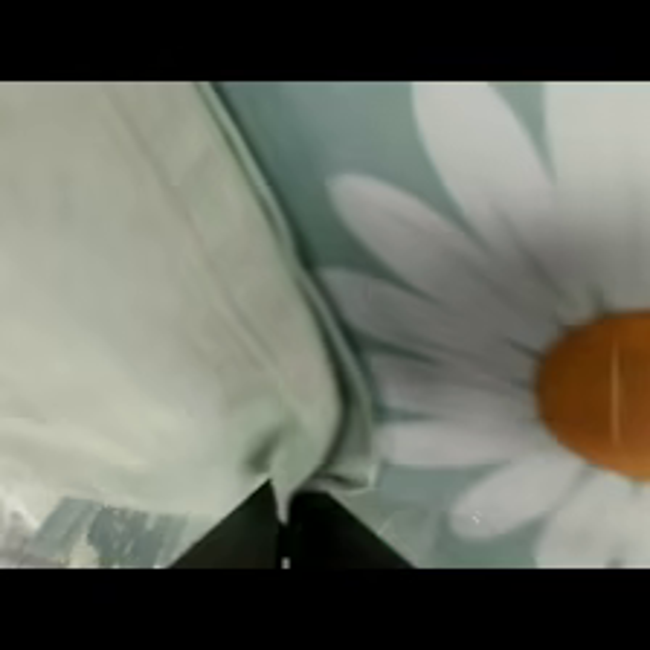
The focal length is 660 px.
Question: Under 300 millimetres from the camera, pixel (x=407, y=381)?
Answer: yes

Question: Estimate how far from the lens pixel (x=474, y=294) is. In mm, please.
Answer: approx. 123 millimetres

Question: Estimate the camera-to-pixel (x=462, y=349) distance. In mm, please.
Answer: approx. 134 millimetres

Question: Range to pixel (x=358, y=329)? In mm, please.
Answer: approx. 141 millimetres

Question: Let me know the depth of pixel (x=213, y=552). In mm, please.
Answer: approx. 136 millimetres

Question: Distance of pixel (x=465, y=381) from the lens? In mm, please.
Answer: approx. 140 millimetres

